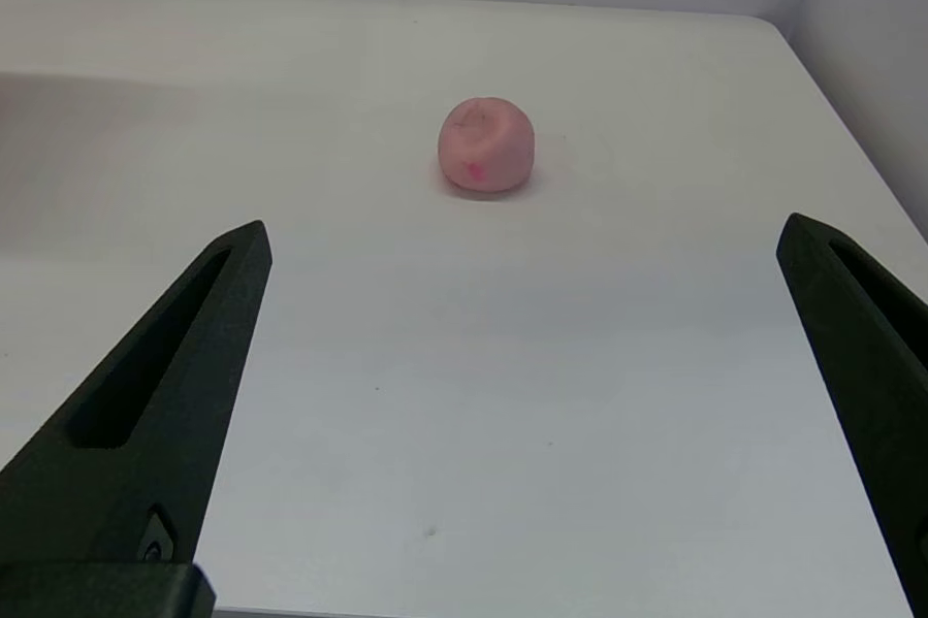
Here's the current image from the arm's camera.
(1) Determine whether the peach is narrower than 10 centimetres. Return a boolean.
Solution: True
